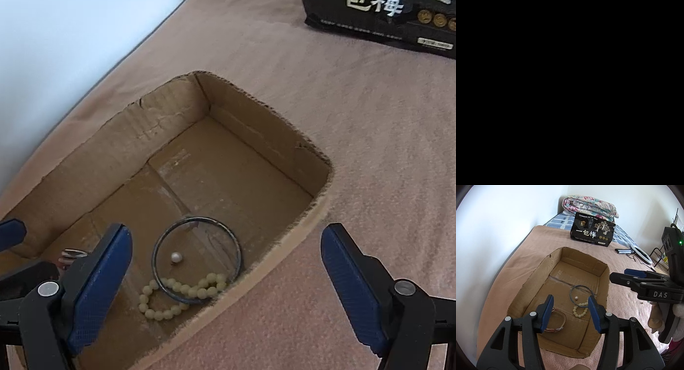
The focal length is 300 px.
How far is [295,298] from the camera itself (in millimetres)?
202

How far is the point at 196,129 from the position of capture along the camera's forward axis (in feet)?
0.964

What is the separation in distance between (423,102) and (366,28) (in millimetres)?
122

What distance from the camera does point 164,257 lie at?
0.237m

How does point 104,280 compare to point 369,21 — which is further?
point 369,21

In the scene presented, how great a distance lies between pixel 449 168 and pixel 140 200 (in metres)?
0.283

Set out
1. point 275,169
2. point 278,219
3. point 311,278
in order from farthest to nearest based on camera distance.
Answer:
point 275,169 > point 278,219 > point 311,278

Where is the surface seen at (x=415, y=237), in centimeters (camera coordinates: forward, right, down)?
(19.8, 14.3, 4.5)

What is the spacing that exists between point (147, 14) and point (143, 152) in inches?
11.20

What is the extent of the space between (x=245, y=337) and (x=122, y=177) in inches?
7.24

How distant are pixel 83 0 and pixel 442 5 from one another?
1.521ft

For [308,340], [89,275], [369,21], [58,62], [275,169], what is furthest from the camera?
[58,62]

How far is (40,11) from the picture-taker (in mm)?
285

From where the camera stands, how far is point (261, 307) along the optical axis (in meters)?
0.205

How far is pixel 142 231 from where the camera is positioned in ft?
0.835

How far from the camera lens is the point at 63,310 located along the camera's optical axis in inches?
2.76

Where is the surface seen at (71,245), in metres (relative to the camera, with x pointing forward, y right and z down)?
(0.261, -0.150, 0.063)

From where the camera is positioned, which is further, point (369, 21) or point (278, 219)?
point (369, 21)

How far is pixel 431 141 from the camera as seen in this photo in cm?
23.4

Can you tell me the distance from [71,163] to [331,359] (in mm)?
260

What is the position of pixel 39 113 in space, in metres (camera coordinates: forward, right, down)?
(0.354, -0.264, -0.092)

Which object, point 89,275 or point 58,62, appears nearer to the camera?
point 89,275

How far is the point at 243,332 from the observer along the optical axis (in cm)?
19.9
